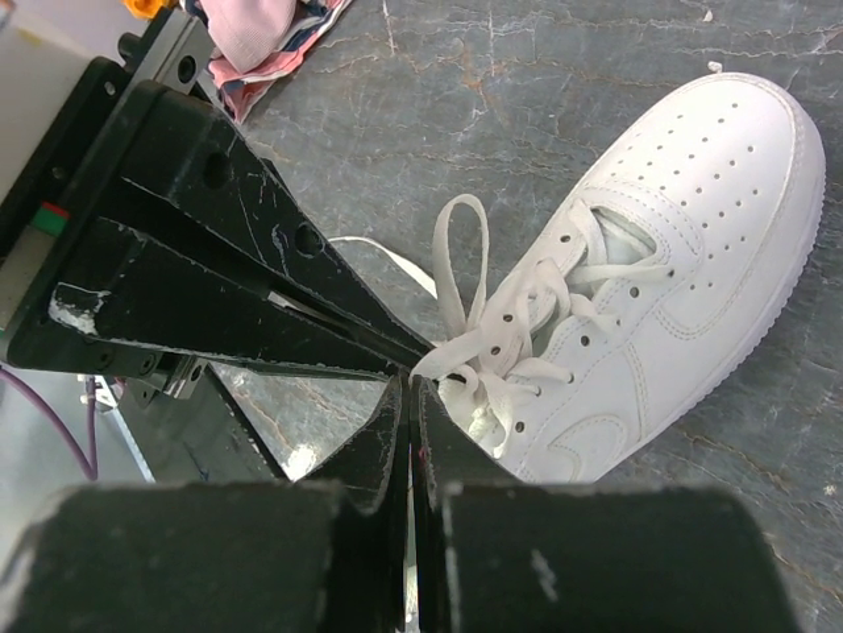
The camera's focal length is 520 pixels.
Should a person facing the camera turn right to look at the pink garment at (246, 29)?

yes

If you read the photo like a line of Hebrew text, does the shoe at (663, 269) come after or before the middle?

before

